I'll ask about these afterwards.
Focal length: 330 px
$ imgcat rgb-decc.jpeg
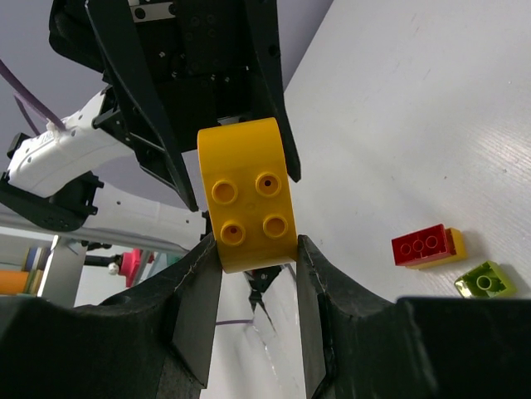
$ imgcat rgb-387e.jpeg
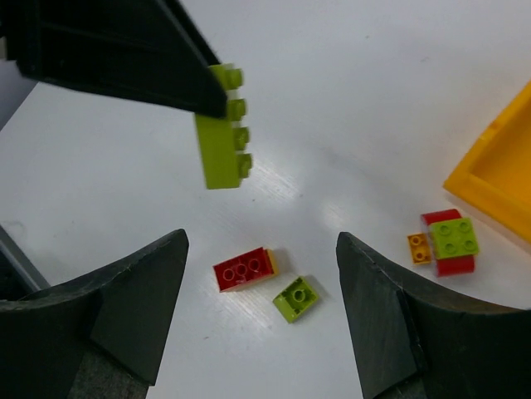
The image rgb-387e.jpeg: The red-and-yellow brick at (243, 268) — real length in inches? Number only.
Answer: 2.6
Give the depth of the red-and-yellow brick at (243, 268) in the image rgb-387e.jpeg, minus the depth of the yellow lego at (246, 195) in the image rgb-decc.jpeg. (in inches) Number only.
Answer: 9.4
